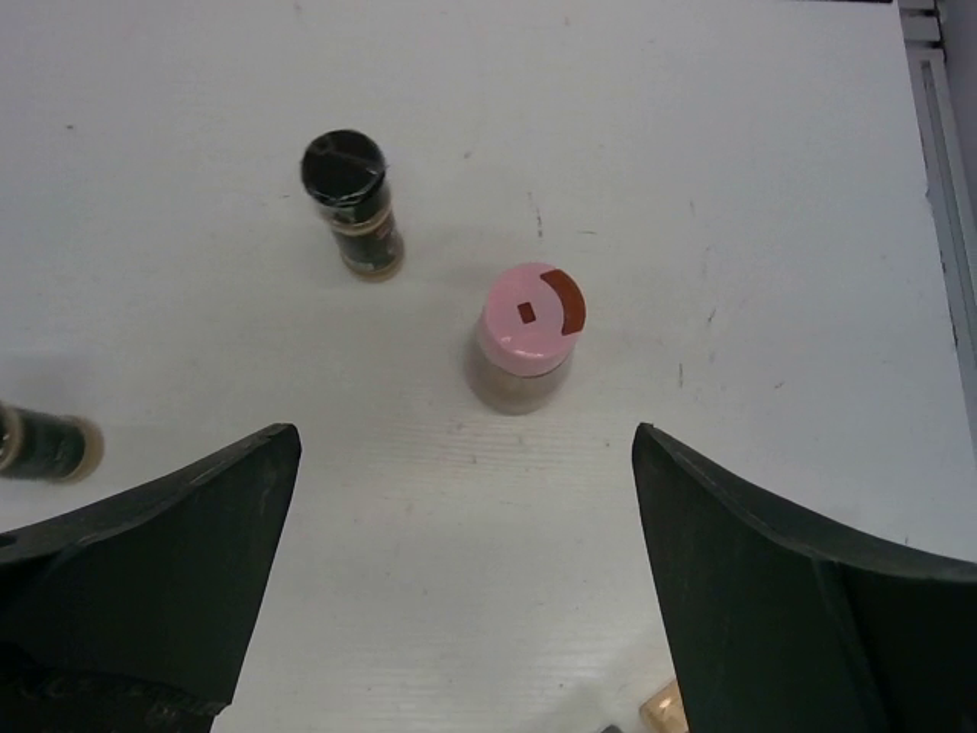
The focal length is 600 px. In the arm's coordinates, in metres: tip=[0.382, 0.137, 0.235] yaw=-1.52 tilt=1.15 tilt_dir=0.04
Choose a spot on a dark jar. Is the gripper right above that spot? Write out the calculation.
Dark jar: at (43, 445)
Where the gripper would land: (470, 497)
Error right in the picture: about -0.220 m
Error up in the picture: about 0.020 m
Picture right, in the arm's axes = (cos(yaw), sin(yaw)) = (cos(-1.52), sin(-1.52)) = (0.051, -0.999)
Picture up, in the arm's axes = (-sin(yaw), cos(yaw)) = (0.999, 0.051)
Move = error right * picture right + error up * picture up = -0.220 * (0.051, -0.999) + 0.020 * (0.999, 0.051) = (0.009, 0.221) m
Goal = tip + move = (0.382, 0.137) + (0.009, 0.221) = (0.391, 0.358) m
Length of the move = sqrt(0.009^2 + 0.221^2) = 0.221 m
Lined up (within 0.02 m)? 0.221 >= 0.02, so no
